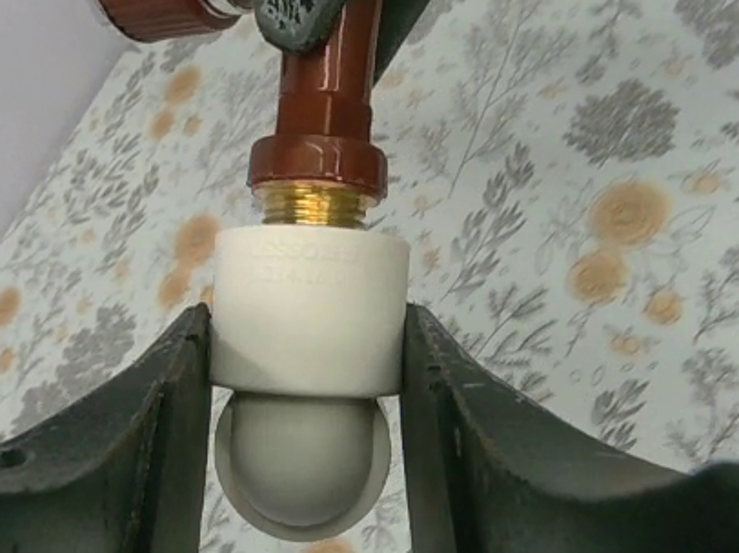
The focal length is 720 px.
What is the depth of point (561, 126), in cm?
44.1
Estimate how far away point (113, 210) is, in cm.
62.8
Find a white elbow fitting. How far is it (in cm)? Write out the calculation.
Position in the image: (312, 295)
Edge pixels: (293, 541), (314, 227)
Apparent size = √((314 - 293)² + (541 - 227)²) = 315 px
True size ≈ 5.6 cm
Depth = focal length · true size / apparent size = 720 · 5.6 / 315 = 12.8 cm
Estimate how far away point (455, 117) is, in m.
0.484
